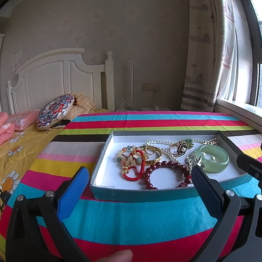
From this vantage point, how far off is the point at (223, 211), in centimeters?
4.5 cm
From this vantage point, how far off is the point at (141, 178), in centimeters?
19.7 cm
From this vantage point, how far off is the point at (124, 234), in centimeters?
11.1 cm
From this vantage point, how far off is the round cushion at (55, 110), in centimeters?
74.8 cm
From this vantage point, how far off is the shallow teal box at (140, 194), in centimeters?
14.6 cm
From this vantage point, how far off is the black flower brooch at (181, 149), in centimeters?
24.0 cm
